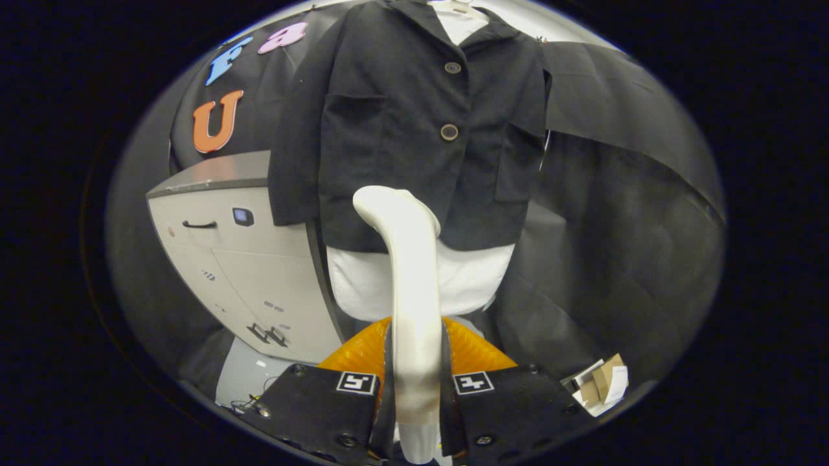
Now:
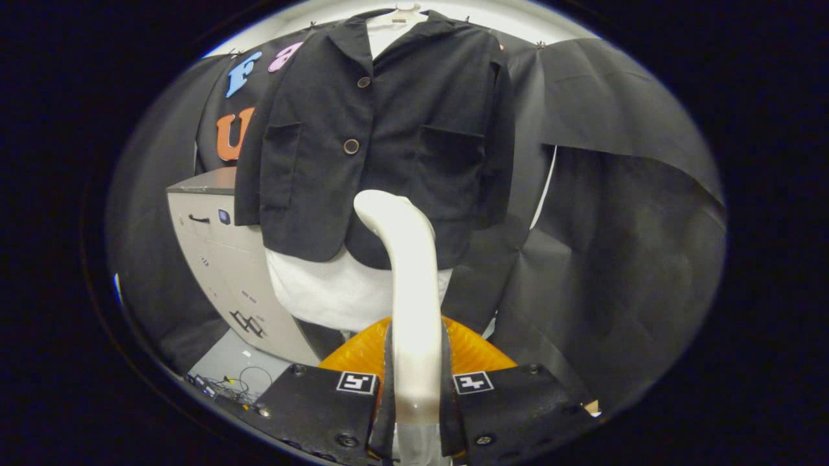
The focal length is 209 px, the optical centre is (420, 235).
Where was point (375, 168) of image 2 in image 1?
[470, 156]
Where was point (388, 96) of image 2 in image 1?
[478, 87]
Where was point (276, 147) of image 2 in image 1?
[350, 123]
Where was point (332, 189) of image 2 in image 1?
[428, 176]
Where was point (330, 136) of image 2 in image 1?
[423, 118]
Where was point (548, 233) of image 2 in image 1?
[543, 205]
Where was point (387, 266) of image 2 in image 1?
[475, 248]
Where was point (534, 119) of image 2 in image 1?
hidden
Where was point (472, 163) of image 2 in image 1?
[534, 157]
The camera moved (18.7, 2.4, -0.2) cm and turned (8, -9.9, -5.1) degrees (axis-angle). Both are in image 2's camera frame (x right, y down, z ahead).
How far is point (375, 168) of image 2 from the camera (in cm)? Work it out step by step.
Same point in image 1: (470, 156)
Lens distortion: too large to triangulate
Depth ≈ 26.5 cm
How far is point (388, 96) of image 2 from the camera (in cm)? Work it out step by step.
Same point in image 1: (478, 87)
Lens distortion: too large to triangulate
Depth ≈ 22.9 cm
